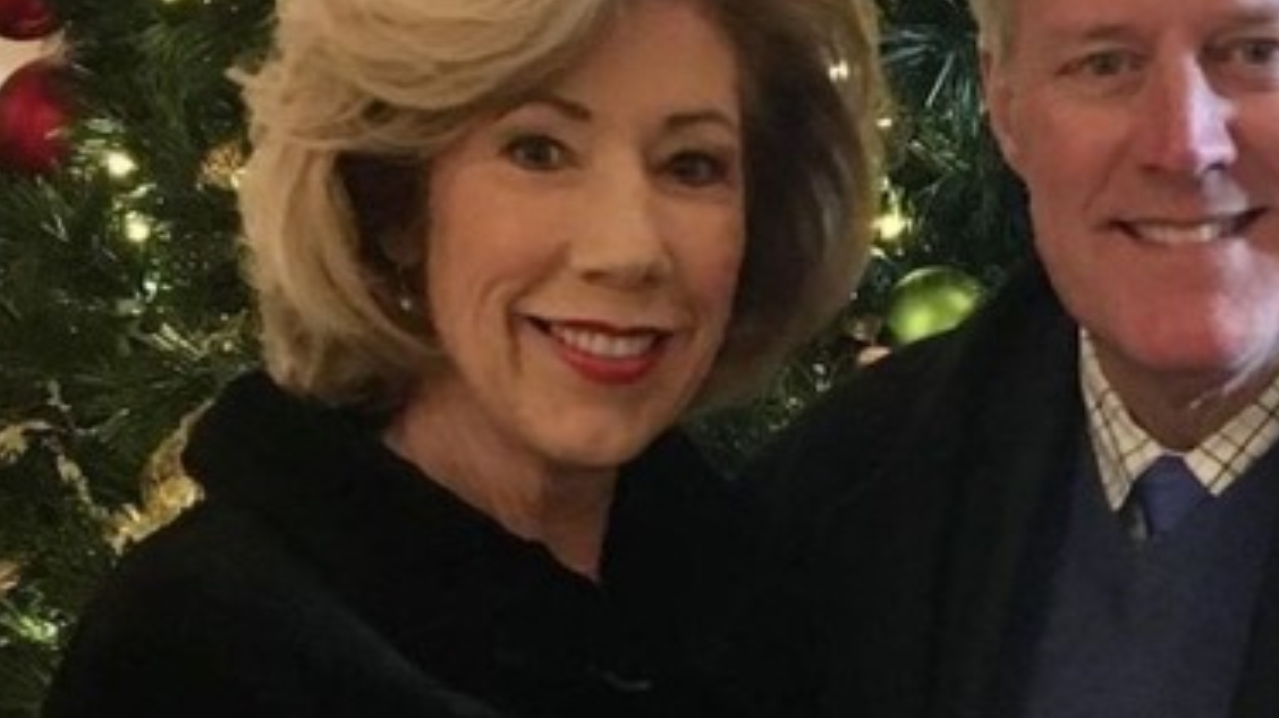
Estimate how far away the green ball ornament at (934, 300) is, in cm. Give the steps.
Edge pixels: (884, 324), (983, 287)
Real span: about 8.1 cm
Span in the image = sqrt((983 - 884)^2 + (324 - 287)^2) = 106 px
Focal length: about 2170 px
Distance = focal length * real span / span in the image = 2170 * 8.1 / 106 = 165.8 cm
